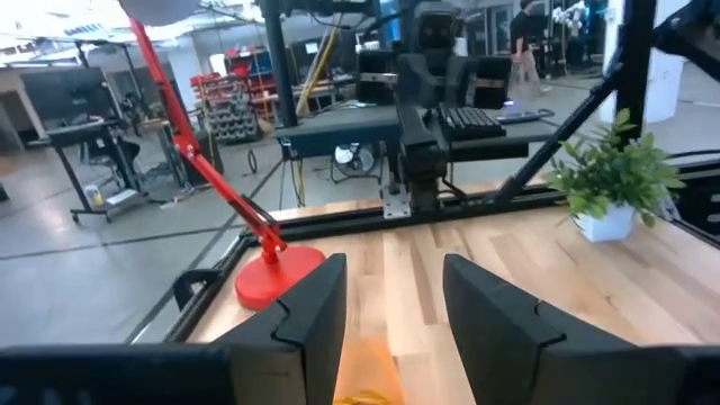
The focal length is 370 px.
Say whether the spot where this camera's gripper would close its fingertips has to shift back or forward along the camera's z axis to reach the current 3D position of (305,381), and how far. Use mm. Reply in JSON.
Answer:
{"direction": "back", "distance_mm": 50}

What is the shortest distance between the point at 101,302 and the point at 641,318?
268.2cm

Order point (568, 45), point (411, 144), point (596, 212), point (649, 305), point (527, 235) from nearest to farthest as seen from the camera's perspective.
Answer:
point (649, 305) → point (596, 212) → point (527, 235) → point (411, 144) → point (568, 45)

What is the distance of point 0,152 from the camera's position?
4194 mm

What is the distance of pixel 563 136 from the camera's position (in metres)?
0.622

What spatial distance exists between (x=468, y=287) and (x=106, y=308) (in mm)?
2641

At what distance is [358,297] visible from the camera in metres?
0.509

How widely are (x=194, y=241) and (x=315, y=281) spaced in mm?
3064

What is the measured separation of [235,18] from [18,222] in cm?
327.7

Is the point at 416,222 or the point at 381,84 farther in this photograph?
the point at 416,222

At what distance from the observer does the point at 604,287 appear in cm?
44.4

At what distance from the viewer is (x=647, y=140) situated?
0.513 meters

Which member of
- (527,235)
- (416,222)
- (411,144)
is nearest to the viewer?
(527,235)

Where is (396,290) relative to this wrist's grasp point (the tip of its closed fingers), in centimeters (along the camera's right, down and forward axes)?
(3.7, 10.0, 40.2)

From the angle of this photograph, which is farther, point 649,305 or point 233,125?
point 233,125

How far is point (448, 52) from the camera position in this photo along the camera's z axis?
1.427ft

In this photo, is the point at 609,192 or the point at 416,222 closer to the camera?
the point at 609,192

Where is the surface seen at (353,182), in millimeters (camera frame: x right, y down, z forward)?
(-92, -225, 3574)

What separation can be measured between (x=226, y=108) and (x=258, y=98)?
0.385 metres

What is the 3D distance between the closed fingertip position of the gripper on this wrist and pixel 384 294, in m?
0.413

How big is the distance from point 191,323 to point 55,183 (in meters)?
5.283

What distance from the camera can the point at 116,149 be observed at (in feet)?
11.454

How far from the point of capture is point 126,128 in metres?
3.545

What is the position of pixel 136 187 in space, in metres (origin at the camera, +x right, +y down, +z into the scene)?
(-2.310, -0.189, 3.687)

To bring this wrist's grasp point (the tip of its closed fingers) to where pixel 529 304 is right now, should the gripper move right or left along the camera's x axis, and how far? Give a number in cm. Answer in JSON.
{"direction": "right", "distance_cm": 2.3}

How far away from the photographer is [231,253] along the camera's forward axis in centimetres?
66.9

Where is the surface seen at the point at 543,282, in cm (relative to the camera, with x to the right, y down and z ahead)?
(23.6, 10.1, 47.3)
